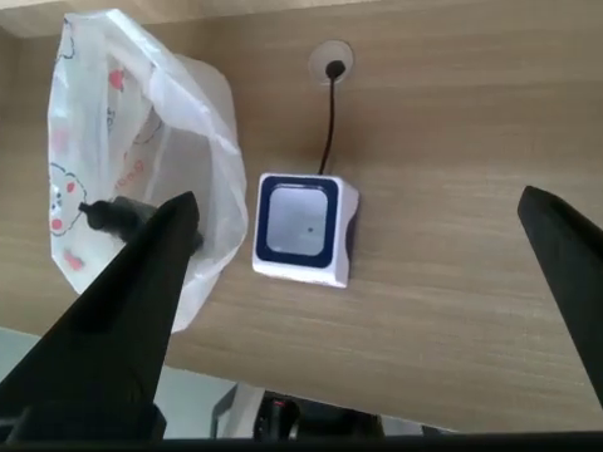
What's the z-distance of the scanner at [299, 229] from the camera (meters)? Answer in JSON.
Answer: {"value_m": 0.411}
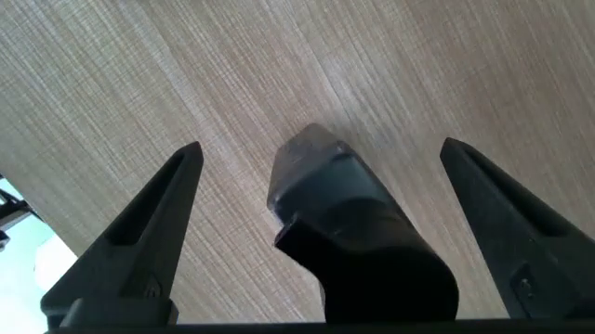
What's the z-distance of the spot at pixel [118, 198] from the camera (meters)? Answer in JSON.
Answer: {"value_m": 0.185}
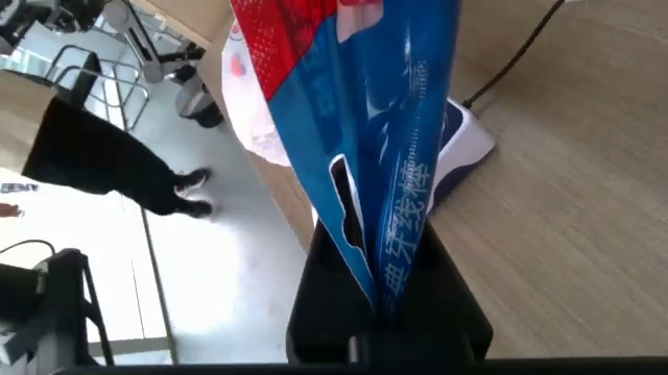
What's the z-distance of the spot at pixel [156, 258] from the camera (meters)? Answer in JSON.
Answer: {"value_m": 2.061}
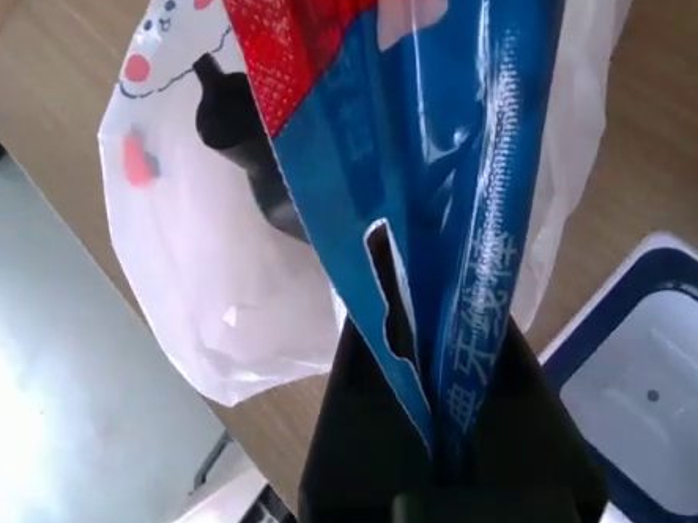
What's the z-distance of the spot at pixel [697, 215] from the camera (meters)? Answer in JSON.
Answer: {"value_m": 0.228}
